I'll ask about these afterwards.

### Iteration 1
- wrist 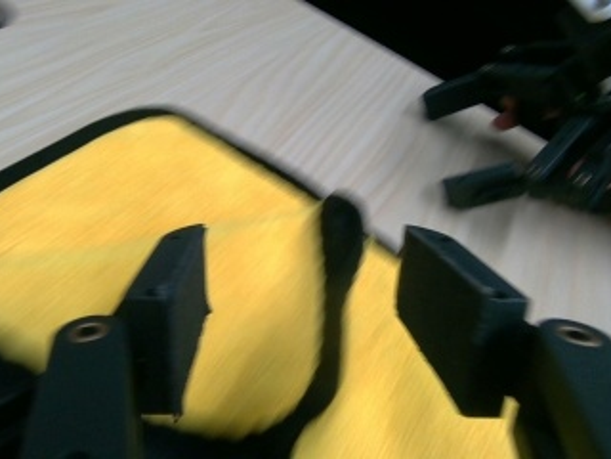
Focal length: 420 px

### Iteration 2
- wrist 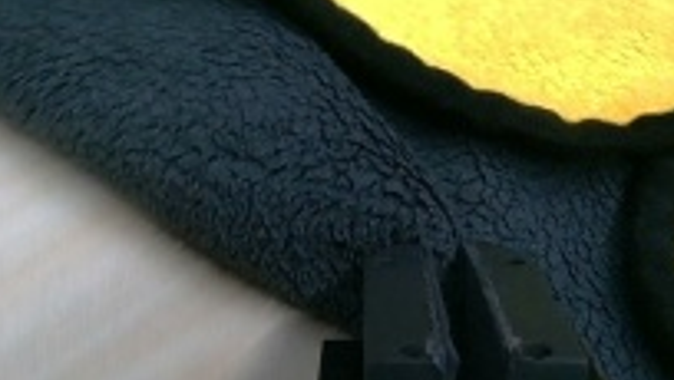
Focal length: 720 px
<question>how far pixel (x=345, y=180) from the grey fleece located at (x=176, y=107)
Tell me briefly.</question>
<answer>About 0.026 metres, straight-line.</answer>
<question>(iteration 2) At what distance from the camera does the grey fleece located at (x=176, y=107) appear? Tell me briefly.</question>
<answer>Roughly 0.105 metres from the viewpoint.</answer>
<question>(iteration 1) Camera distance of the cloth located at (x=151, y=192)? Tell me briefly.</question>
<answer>About 0.194 metres from the camera.</answer>
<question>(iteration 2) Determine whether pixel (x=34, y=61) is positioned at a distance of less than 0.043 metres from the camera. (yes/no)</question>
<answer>No</answer>
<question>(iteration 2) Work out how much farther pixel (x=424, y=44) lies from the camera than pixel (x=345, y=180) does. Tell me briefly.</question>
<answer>Approximately 0.035 metres.</answer>
